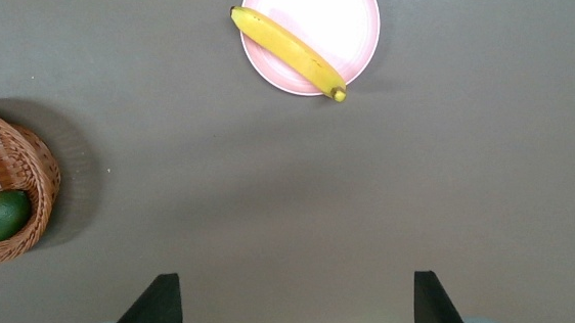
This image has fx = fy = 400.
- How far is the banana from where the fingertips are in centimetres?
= 42.4
